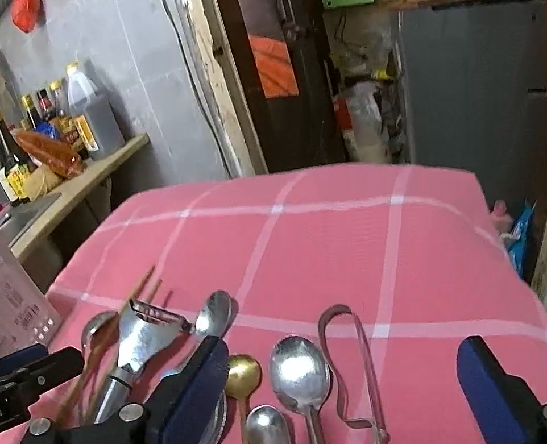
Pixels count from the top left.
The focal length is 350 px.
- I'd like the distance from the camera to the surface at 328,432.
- 144 millimeters.
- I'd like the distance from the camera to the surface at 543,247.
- 678 millimeters.
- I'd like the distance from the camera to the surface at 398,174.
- 285 millimeters.
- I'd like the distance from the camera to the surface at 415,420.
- 130 millimeters.
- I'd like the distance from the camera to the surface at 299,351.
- 181 millimeters.
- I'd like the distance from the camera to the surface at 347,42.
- 1701 millimeters.
